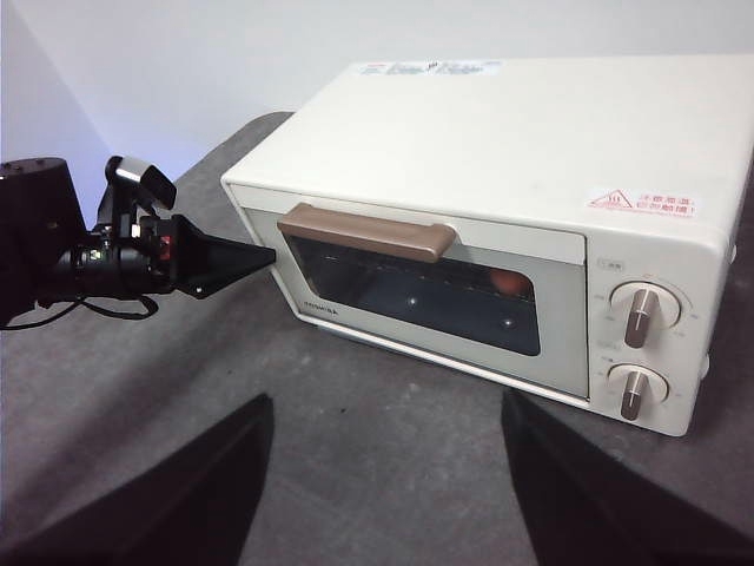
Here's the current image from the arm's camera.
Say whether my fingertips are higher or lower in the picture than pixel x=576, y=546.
higher
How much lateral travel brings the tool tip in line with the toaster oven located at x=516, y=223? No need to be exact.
right by 7 centimetres
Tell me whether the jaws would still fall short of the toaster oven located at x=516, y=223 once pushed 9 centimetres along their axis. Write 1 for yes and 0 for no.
1
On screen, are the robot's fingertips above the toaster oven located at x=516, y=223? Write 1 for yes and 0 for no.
0
